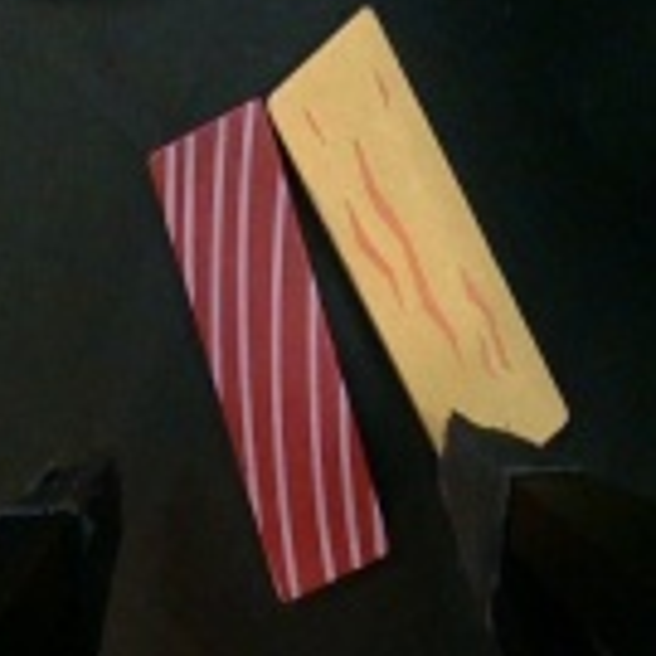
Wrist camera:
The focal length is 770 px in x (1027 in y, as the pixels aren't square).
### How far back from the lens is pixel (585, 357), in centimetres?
The camera is 16.9 cm from pixel (585, 357).

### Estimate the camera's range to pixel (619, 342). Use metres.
It's roughly 0.169 m from the lens.

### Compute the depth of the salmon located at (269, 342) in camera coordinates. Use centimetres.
Approximately 16.0 cm.

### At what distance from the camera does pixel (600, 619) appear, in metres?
About 0.097 m.

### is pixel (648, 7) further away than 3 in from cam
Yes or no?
yes

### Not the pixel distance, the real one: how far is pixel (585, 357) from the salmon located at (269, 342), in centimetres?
Straight line: 6.7 cm.

